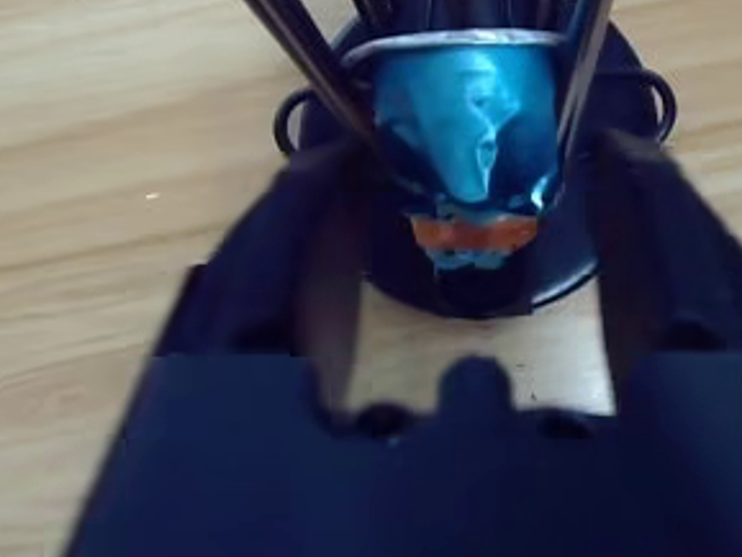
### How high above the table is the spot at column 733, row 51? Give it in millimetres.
0

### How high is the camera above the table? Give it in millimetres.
233

